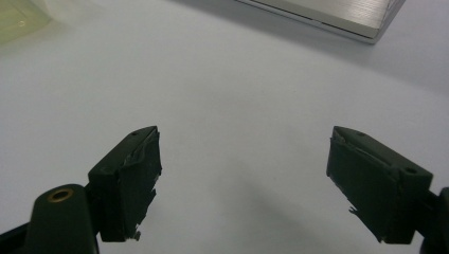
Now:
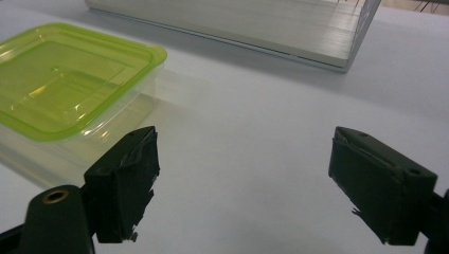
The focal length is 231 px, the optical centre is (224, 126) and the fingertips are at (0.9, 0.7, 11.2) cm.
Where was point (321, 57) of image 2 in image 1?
[347, 24]
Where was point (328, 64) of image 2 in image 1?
[355, 33]
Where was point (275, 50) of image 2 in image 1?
[295, 13]
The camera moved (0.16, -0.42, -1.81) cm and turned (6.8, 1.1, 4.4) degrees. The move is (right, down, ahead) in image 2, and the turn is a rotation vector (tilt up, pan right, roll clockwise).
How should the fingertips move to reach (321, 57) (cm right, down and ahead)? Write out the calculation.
Same point in image 1: (347, 24)
Lens distortion: small
With the camera's turn undone = (347, 24) rotated by (-6.8, -1.1, -4.4) degrees = (329, 48)
Shift in y = 48 - 57 = -9 px, too small to triangulate
Estimated depth ≈ 24.8 cm
Right of the camera = (x - centre x) * depth / focal length = (321 - 224) * 24.8 / 231 = 10.4 cm
Down from the camera = (y - centre y) * depth / focal length = (57 - 126) * 24.8 / 231 = -7.4 cm
From the fingertips = (right, down, depth) - fingertips = (10.4, -7.4, 24.8) - (0.9, 0.7, 11.2) = (9.5, -8.1, 13.6) cm
Is that point where the fingertips would close? no
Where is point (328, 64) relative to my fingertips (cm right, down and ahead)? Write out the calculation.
Same point in image 1: (355, 33)
Lens distortion: small
With the camera's turn undone = (355, 33) rotated by (-6.8, -1.1, -4.4) degrees = (338, 55)
Shift in x = 338 - 328 = 10 px
Pixels from centre = 338 - 224 = 114 px
Depth = (focal length * move right - pixels from centre * move ahead) / shift = (231 * 0.16 - 114 * (-1.81)) / 10 = (36.96 - (-206.34)) / 10 = 243.3 / 10 = 24.3 cm
Right of the camera ≈ 11.1 cm
Down from the camera ≈ -6.7 cm
From the fingertips = (right, down, depth) - fingertips = (11.1, -6.7, 24.3) - (0.9, 0.7, 11.2) = (10.2, -7.4, 13.1) cm
Is that point where the fingertips would close? no
